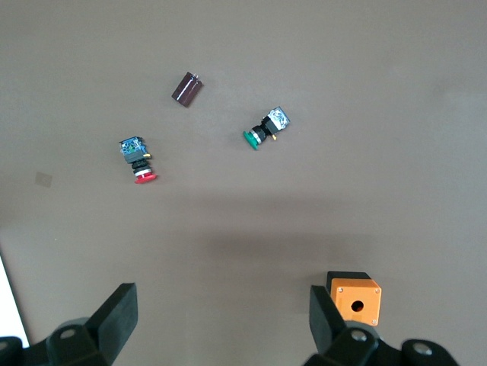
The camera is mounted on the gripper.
The off-center distance of the maroon cylinder from the gripper centerline is 7.8 centimeters left.
In the tool frame, the up-or-down offset from the tool line to the maroon cylinder is 18.6 centimeters up.
The estimated depth of the maroon cylinder from the camera is 49.6 centimeters.
